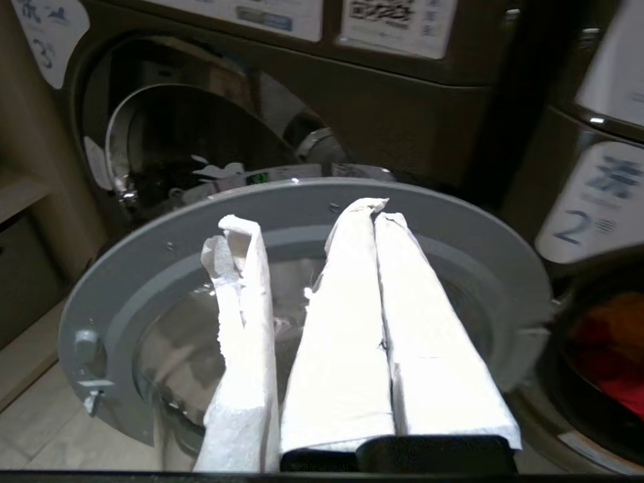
Input: Given 70 centimetres, is the point at (104, 312) nearer the camera than that? Answer yes or no.
Output: yes
Input: Find the distance between the point at (111, 310) and the point at (104, 312).
Output: Just about 0.8 centimetres.
Input: What margin of depth does the point at (98, 441) have over the point at (201, 207)?
Output: It's 71.9 centimetres deeper.
Input: Give the depth of the point at (111, 310) relative to the camera.
Output: Approximately 39.3 centimetres.
